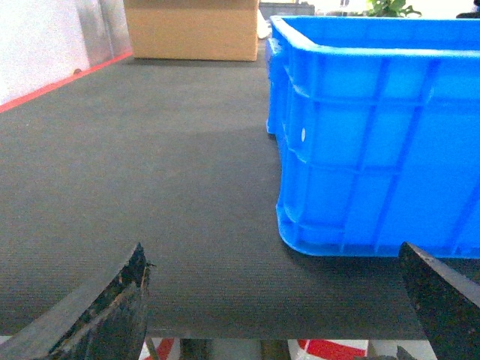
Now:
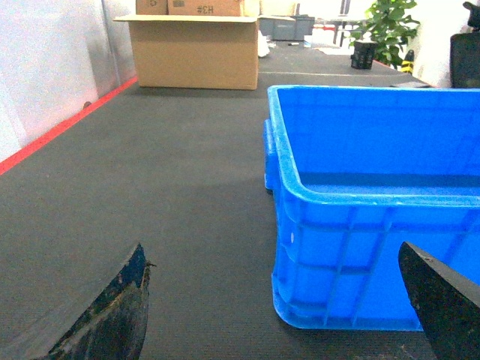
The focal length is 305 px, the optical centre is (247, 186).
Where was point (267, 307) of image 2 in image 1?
[271, 238]
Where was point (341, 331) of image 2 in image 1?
[360, 261]
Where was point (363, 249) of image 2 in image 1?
[394, 136]
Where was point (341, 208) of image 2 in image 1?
[371, 66]
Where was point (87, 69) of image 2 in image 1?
[77, 31]
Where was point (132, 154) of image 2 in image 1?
[122, 108]
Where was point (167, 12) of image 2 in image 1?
out of view
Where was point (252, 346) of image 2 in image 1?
[254, 275]
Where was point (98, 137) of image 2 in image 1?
[87, 95]
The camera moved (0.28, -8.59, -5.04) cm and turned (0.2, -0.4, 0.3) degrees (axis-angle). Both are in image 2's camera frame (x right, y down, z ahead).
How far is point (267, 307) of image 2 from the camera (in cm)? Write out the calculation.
Match in image 1: (271, 238)
Lens distortion: small
Without the rotation = (271, 238) rotated by (-0.2, 0.4, -0.3) degrees = (273, 239)
Disparity in y = 239 - 307 = -68 px
Pixels from centre = 239 - 186 = 53 px
Depth = (focal length * move down - pixels from centre * move ahead) / disparity = (305 * (-8.59) - 53 * (-5.04)) / (-68) = (-2619.95 - (-267.12)) / (-68) = -2352.83 / (-68) = 34.6 cm
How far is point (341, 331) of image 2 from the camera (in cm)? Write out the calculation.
Match in image 1: (360, 261)
Lens distortion: small
Without the rotation = (360, 261) rotated by (-0.2, 0.4, -0.3) degrees = (363, 262)
Disparity in y = 262 - 331 = -69 px
Pixels from centre = 262 - 186 = 76 px
Depth = (focal length * move down - pixels from centre * move ahead) / disparity = (305 * (-8.59) - 76 * (-5.04)) / (-69) = (-2619.95 - (-383.04)) / (-69) = -2236.91 / (-69) = 32.4 cm
